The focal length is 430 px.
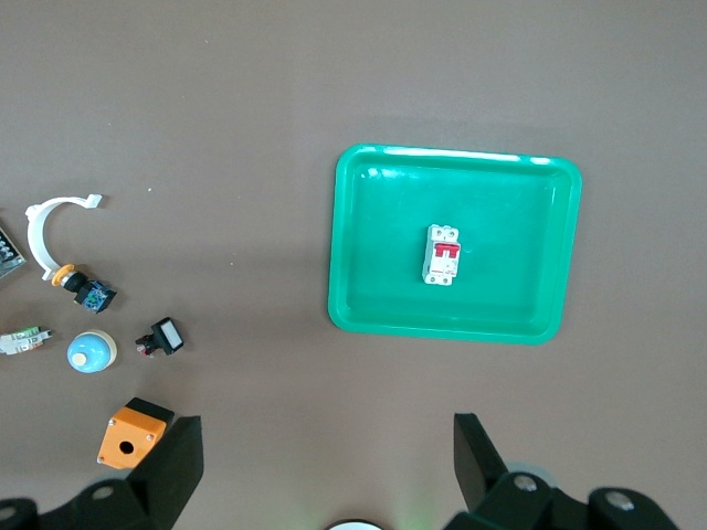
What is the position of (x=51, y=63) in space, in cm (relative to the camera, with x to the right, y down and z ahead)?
(-42.4, -28.3, 58.9)

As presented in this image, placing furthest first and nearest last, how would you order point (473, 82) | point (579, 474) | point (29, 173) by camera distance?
point (579, 474) → point (29, 173) → point (473, 82)

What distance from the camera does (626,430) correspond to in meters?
0.66

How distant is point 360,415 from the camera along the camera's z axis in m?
0.67

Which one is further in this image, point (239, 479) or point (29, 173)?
point (239, 479)

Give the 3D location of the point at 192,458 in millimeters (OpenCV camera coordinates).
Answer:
(-54, 64, 140)

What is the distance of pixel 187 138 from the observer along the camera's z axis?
601 millimetres

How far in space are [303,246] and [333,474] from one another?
14.64 inches

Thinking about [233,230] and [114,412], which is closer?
[233,230]

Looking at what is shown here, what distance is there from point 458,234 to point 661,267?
0.30 meters

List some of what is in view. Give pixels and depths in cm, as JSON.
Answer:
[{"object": "green tray", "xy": [348, 309], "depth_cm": 62.9}]

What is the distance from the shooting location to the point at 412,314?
0.64m

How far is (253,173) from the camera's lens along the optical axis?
607mm

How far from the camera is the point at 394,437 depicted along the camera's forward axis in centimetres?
67.2

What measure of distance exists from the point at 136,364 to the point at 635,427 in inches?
30.83

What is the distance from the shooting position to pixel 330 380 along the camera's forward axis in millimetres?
658

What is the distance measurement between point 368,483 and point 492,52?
2.194 feet

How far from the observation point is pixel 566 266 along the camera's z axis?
0.59 m
